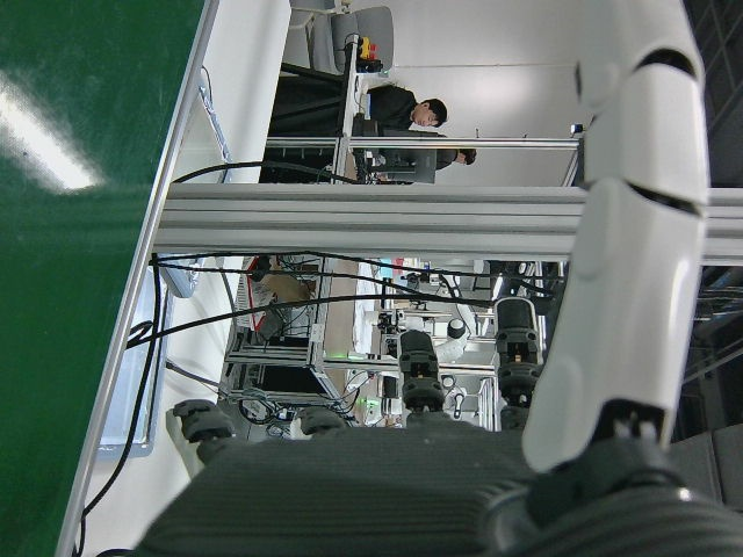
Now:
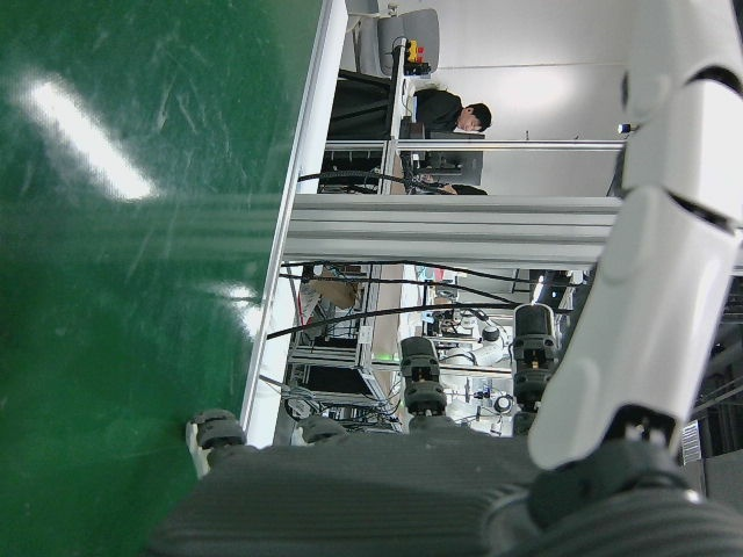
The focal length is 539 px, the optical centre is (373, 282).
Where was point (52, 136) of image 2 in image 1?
out of view
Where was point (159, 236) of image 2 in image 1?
out of view
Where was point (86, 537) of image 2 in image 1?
out of view
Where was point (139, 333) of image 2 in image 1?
out of view
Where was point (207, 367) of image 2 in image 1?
[36, 362]
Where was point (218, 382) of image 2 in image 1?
[56, 379]
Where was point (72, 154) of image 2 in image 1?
out of view
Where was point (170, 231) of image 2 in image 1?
out of view
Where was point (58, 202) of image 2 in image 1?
out of view
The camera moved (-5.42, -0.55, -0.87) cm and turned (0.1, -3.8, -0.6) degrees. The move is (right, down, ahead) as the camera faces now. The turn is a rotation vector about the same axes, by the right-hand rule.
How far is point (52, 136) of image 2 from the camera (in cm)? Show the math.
Match in image 1: out of view, so can't triangulate
Estimated depth ~ 15.5 cm
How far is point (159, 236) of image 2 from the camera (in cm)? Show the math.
Match in image 1: out of view, so can't triangulate
Estimated depth ~ 21.1 cm
